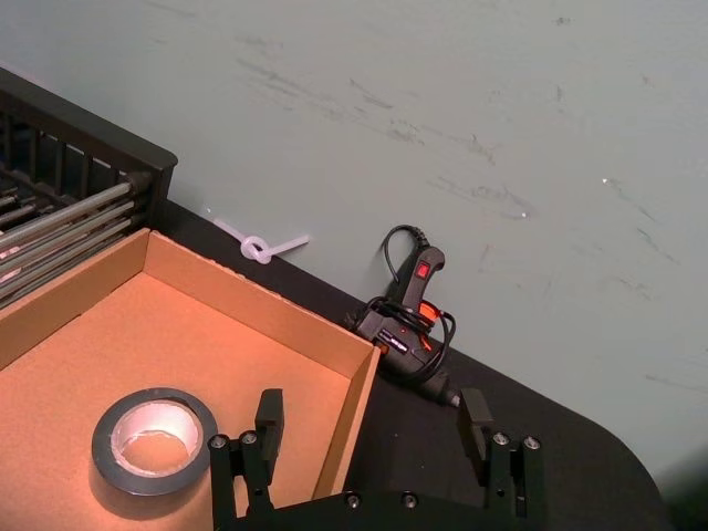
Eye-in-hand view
(1) Of the point at (x=221, y=319) and the point at (x=526, y=329), which has the smaller depth? Tell me briefly.
Solution: The point at (x=221, y=319), by the look of it.
(2) What's the range from the camera to the point at (x=87, y=174)? Answer in a sentence.
Solution: The camera is 13.0 inches from the point at (x=87, y=174).
(3) So which is further, the point at (x=323, y=92) or the point at (x=194, y=229)? Tell me briefly.
Solution: The point at (x=194, y=229), I'd say.
(4) How far is the point at (x=415, y=454) from where the picture was taken? Answer in a sentence.
Solution: It's 12.2 inches away.
